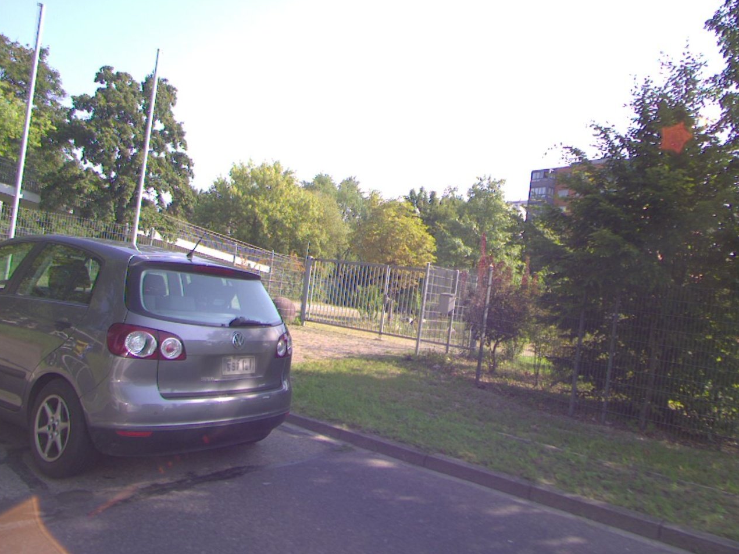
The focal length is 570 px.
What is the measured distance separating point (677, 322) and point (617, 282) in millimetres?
1560

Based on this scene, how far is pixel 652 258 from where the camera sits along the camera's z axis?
290 inches

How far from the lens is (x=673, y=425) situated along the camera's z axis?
27.2ft

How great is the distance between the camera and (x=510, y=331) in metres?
11.3

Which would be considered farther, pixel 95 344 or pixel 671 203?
pixel 671 203

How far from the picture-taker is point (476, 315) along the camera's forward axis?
1204cm

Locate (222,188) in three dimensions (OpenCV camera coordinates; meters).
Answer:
(-12.55, -7.35, 51.82)

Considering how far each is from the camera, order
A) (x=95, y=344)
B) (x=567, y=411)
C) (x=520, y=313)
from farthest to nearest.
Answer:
1. (x=520, y=313)
2. (x=567, y=411)
3. (x=95, y=344)

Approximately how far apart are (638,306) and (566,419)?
6.15 feet

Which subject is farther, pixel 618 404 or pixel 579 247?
pixel 618 404

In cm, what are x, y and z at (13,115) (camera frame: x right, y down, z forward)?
(-1405, -613, 2476)

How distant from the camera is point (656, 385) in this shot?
796cm

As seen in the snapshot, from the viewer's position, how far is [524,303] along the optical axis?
11.2m

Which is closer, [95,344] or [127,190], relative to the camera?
[95,344]

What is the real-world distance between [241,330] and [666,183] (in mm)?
5231

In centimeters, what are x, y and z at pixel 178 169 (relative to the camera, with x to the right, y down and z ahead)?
(-1202, -657, 3839)

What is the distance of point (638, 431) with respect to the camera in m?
7.44

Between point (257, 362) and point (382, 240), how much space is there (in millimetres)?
22276

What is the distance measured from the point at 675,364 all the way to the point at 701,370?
635mm

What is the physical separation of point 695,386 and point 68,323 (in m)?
7.68

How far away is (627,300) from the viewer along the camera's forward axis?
7.98m

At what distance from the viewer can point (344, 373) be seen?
9346 millimetres

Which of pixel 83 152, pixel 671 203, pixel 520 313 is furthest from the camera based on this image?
pixel 83 152
